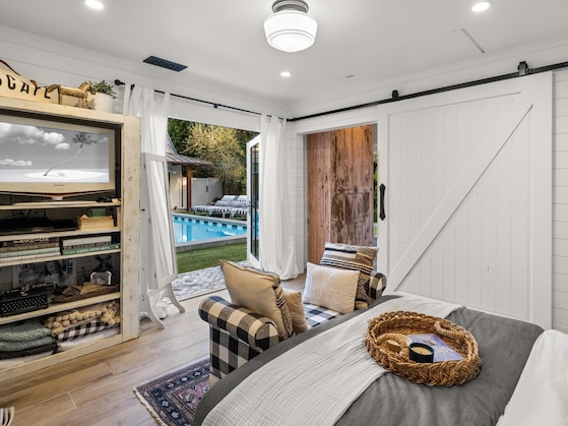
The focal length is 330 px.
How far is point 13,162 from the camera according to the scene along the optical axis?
2312 mm

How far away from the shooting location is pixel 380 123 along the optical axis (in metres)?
4.03

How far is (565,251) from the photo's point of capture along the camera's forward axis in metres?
3.00

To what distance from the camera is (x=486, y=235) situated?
3355 mm

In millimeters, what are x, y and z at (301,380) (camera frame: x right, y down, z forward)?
(65, 650, 1292)

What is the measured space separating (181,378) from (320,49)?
9.74 ft

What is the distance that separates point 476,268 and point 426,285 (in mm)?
530

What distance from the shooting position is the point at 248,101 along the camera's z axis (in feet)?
14.7

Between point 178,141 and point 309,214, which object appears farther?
point 178,141

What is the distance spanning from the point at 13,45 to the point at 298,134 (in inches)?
136

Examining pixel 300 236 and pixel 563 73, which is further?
pixel 300 236

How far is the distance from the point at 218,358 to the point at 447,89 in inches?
133

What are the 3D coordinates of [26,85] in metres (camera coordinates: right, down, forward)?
(-1.83, -0.90, 2.29)

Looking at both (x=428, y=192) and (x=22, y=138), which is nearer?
(x=22, y=138)

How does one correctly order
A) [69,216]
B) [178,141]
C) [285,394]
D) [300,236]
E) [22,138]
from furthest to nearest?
[178,141] → [300,236] → [69,216] → [22,138] → [285,394]

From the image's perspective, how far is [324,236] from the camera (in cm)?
517

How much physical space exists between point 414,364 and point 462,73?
3224 millimetres

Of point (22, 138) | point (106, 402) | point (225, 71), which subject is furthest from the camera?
point (225, 71)

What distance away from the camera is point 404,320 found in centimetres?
183

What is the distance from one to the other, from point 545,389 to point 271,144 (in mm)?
4061

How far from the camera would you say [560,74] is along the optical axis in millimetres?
2981

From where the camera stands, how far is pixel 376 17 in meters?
2.52

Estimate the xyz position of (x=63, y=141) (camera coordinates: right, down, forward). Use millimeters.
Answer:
(-1744, -562, 2553)
